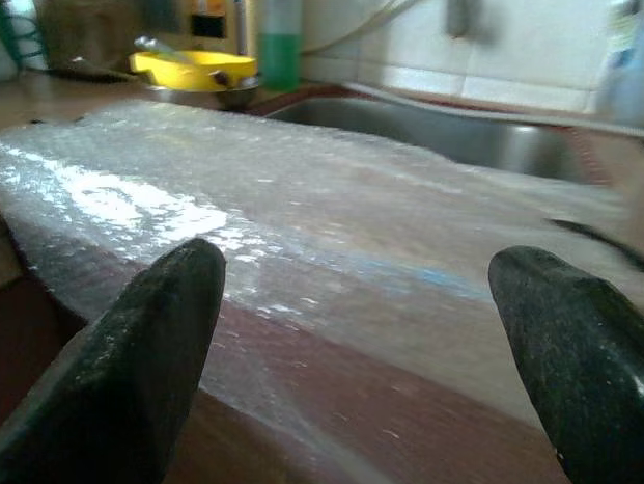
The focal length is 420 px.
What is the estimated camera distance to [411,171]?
12.44 inches

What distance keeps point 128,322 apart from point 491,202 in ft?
0.86

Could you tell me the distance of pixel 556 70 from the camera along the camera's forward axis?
660 mm

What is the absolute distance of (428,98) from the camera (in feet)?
2.30

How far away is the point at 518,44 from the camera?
66.2cm

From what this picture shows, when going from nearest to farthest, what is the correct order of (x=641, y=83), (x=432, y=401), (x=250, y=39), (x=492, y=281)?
(x=492, y=281) → (x=432, y=401) → (x=641, y=83) → (x=250, y=39)

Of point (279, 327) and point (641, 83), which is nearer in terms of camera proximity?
point (279, 327)

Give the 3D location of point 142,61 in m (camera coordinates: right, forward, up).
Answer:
(-0.226, 0.521, 0.227)

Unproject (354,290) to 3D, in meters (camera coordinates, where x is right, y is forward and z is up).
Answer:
(0.019, 0.241, -0.028)

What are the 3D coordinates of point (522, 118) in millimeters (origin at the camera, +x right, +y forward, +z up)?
(301, 619, 185)

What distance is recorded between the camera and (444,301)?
22.4 centimetres

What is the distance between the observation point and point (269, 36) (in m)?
0.62

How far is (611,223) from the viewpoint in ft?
0.89

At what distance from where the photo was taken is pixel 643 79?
1.772 ft

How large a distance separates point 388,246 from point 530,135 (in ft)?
1.61

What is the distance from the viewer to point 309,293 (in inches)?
9.84

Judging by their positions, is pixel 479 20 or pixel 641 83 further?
pixel 479 20

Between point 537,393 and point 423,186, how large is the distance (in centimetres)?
22.6

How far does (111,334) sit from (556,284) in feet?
0.25

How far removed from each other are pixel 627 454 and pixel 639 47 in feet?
2.18

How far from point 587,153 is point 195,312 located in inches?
20.82

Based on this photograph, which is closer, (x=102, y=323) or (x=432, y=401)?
(x=102, y=323)

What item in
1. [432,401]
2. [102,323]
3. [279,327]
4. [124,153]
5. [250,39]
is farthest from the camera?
[250,39]
